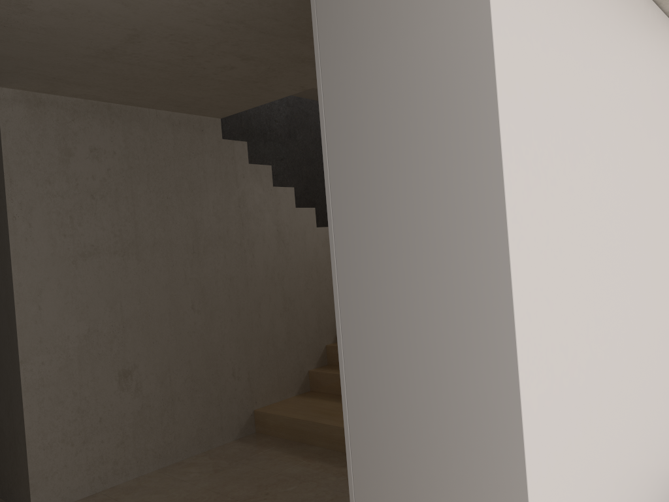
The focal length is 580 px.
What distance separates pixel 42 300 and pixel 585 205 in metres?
3.04

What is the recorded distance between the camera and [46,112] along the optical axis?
354 cm

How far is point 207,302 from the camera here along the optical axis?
435cm

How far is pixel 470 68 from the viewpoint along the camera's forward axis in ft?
4.89

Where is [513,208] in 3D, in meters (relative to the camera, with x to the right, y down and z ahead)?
(0.46, -0.11, 1.48)

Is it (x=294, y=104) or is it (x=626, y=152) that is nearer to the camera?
(x=626, y=152)

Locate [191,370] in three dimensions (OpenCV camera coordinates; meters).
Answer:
(-1.04, 0.87, 4.22)

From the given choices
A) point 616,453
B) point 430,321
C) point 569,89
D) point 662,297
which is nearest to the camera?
point 430,321

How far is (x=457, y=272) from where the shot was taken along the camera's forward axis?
155 cm

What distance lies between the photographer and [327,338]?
532cm

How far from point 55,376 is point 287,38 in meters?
2.40

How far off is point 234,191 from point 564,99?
10.4ft

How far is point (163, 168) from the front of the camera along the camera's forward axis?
413 centimetres

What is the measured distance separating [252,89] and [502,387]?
9.44 ft

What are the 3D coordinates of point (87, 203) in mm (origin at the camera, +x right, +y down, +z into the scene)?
(-1578, -303, 3706)

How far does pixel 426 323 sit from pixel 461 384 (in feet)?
0.62

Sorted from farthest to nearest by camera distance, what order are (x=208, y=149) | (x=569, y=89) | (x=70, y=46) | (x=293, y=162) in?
(x=293, y=162)
(x=208, y=149)
(x=70, y=46)
(x=569, y=89)

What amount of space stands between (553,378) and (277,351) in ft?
11.3

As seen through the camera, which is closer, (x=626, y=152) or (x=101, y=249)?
(x=626, y=152)

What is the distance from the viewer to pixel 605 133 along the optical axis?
2.10 metres

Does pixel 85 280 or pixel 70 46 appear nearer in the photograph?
pixel 70 46

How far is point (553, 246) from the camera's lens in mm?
1664

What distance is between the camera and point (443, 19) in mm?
1534
